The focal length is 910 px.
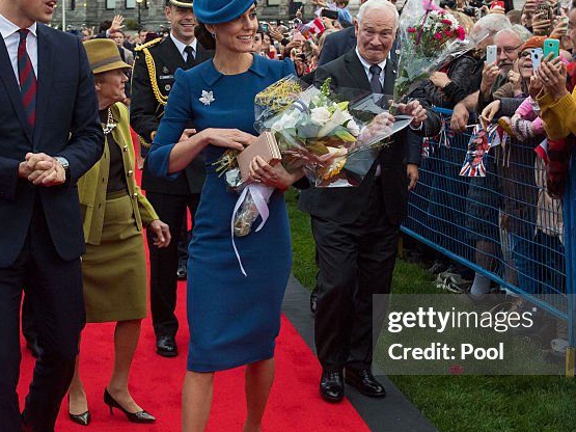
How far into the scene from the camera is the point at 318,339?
18.0ft

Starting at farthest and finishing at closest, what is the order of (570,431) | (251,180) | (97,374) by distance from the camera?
(97,374), (570,431), (251,180)

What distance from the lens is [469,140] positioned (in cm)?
665

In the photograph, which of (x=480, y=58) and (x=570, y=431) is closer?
(x=570, y=431)

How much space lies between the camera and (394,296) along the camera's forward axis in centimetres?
681

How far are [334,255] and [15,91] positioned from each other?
7.63 ft

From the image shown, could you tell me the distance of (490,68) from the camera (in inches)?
261

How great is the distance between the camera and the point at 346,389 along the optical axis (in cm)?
560

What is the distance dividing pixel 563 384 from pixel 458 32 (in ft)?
7.37

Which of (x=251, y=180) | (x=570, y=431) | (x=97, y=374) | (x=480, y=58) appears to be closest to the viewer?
(x=251, y=180)

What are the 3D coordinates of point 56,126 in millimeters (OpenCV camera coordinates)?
(-985, -382, 3832)

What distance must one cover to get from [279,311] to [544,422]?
1874 mm

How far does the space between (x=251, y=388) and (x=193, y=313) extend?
1.71 ft

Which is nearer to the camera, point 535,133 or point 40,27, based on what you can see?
point 40,27

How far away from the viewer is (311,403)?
5363 mm

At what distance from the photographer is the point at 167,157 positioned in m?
3.98

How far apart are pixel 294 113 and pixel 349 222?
69.4 inches

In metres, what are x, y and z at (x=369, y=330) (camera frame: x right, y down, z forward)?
(0.51, 0.71, 5.62)

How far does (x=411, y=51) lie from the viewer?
501 centimetres

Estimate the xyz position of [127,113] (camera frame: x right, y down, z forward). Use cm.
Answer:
(-93, -59, 522)

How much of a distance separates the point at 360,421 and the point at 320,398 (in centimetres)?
40

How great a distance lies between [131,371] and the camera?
19.1 feet

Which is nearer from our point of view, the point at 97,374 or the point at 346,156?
the point at 346,156
